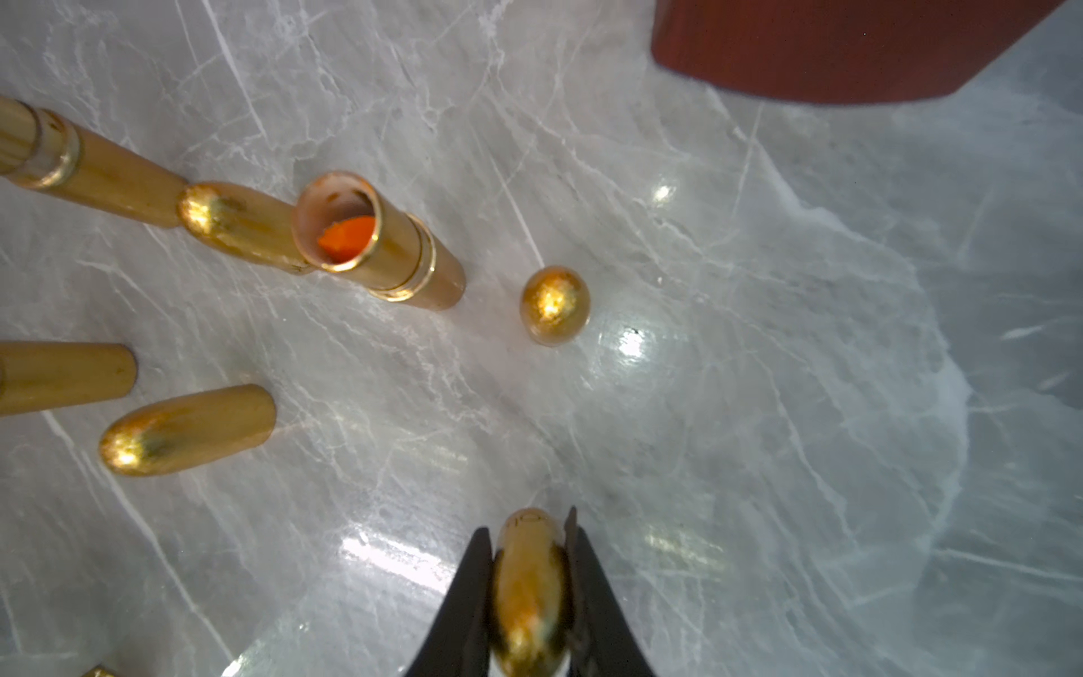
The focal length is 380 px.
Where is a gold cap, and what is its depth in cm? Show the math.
Location: (531, 591)
Opposite edges: (492, 592), (568, 592)
Span in pixels = 568 - 492 = 76 px
True span: about 1.5 cm
Depth = focal length * true span / span in pixels = 380 * 1.5 / 76 = 7.5 cm
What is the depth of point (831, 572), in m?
0.113
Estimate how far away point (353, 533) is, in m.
0.122
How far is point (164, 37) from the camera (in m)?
0.133
